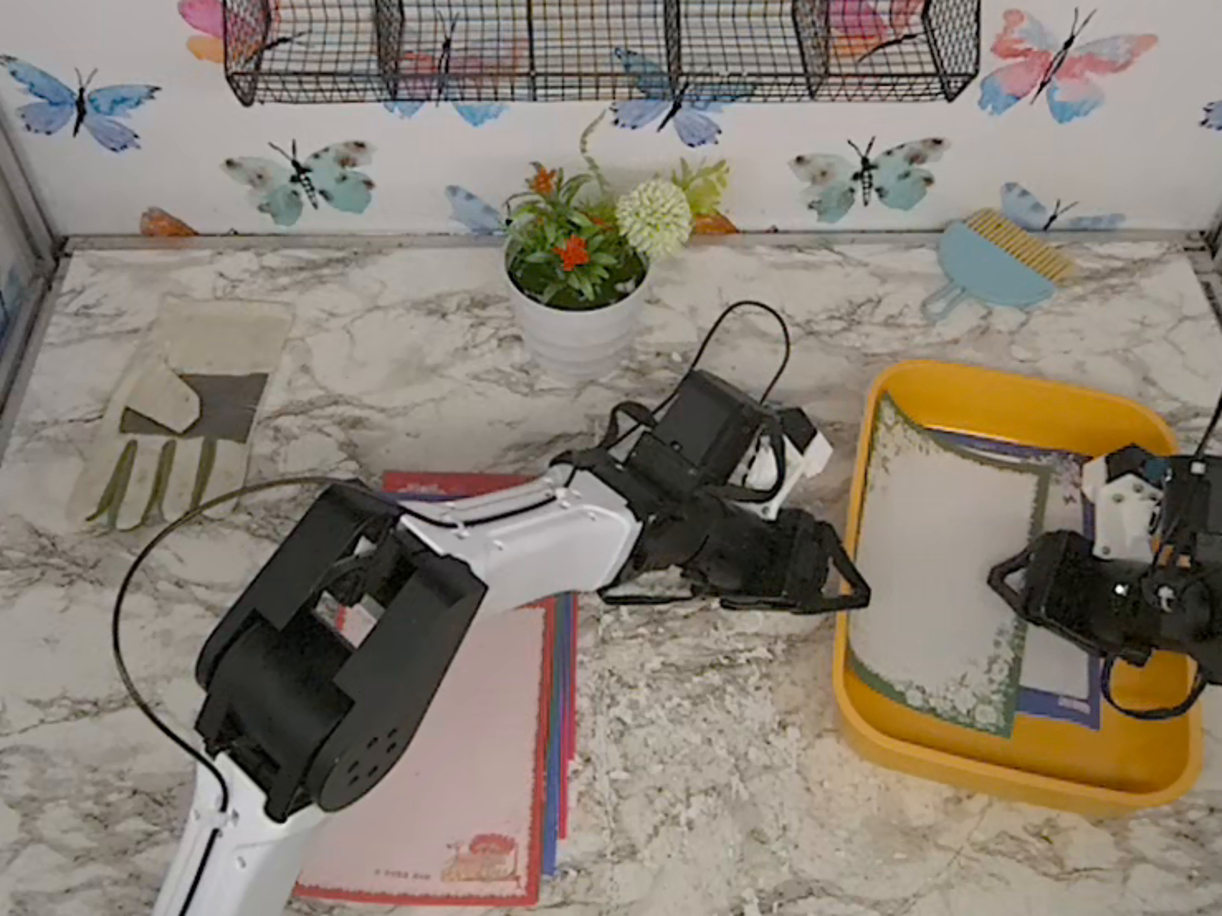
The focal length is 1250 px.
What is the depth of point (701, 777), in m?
0.90
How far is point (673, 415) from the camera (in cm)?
80.8
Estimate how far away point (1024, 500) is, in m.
1.02
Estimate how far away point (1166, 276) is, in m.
1.22
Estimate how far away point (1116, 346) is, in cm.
115.1
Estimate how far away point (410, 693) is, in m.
0.57
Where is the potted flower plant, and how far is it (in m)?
(579, 252), 1.017 m
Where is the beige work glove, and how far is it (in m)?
(171, 442), 1.073 m
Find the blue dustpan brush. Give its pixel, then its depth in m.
(988, 263), 1.218 m
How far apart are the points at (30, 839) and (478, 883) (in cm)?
31.7
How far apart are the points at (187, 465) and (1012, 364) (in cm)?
74.4
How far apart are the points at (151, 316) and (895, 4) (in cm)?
72.4
